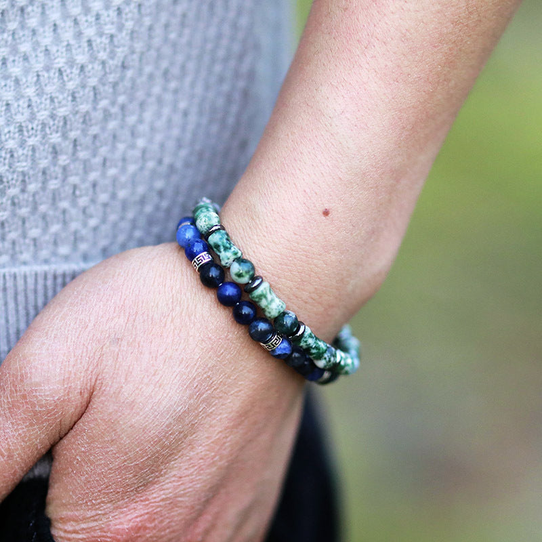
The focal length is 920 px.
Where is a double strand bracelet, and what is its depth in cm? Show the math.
Location: (263, 295)
Endpoints: (179, 221), (336, 377)
Apparent size = sqrt((336 - 179)**2 + (377 - 221)**2) = 221 px
True size ~ 7.3 cm
Depth = focal length * true size / apparent size = 920 * 7.3 / 221 = 30.4 cm
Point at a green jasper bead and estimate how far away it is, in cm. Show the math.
Location: (267, 300)
Endpoints: (257, 288), (279, 314)
Apparent size = sqrt((279 - 257)**2 + (314 - 288)**2) = 34 px
True size ~ 1.1 cm
Depth = focal length * true size / apparent size = 920 * 1.1 / 34 = 29.8 cm
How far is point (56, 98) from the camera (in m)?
0.306
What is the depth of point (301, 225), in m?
0.302
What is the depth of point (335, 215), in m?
0.304
